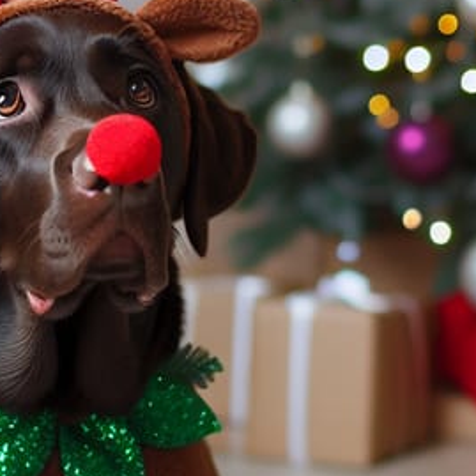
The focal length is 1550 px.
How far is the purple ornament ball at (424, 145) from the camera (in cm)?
268.4
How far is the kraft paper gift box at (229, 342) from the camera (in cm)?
275.4
